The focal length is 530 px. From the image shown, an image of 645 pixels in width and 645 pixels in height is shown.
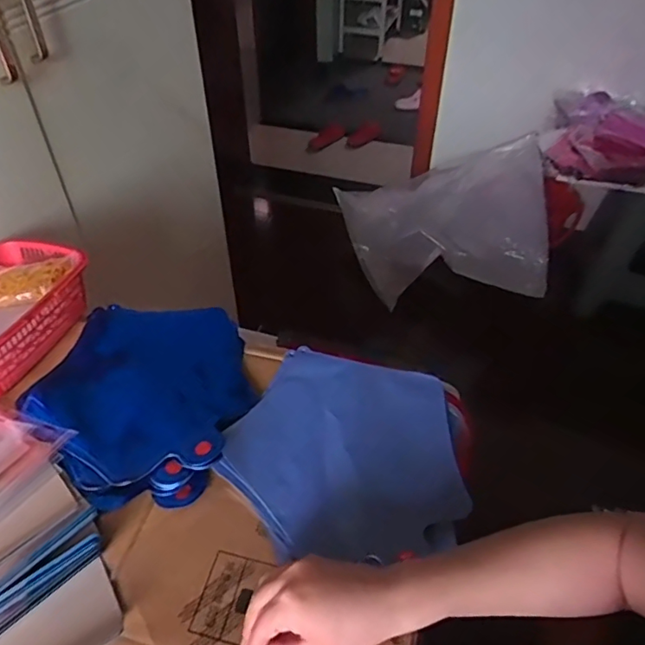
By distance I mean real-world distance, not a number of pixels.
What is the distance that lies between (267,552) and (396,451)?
0.156 metres

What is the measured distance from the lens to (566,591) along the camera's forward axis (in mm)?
400

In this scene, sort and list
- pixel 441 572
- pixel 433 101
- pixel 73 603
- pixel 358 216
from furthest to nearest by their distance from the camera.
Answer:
pixel 358 216 → pixel 433 101 → pixel 73 603 → pixel 441 572

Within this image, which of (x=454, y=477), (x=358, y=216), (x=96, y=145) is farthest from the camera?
(x=358, y=216)

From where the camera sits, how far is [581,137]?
6.641 feet

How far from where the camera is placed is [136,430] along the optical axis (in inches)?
20.77

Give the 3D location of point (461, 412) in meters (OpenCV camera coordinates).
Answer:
(0.216, 0.140, 0.827)

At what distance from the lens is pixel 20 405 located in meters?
0.573

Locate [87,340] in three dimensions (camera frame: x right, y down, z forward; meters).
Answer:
(-0.281, 0.022, 0.639)

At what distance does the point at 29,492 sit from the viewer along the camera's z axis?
495 millimetres

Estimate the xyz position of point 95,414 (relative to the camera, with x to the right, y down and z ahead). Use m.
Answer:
(-0.231, 0.094, 0.544)

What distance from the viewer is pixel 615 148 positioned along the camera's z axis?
187.2 centimetres

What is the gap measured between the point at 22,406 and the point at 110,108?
96.1cm

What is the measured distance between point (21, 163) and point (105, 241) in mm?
809

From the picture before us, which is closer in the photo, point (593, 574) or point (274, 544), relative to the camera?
point (593, 574)

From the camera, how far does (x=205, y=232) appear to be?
148.1 centimetres

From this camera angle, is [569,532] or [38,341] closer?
[569,532]

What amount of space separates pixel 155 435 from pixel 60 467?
0.095 meters

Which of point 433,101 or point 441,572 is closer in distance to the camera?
point 441,572

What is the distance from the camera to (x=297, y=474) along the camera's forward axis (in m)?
0.512

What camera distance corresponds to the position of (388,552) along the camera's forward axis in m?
0.465

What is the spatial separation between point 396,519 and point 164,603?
0.682ft

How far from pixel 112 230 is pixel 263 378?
1.064m
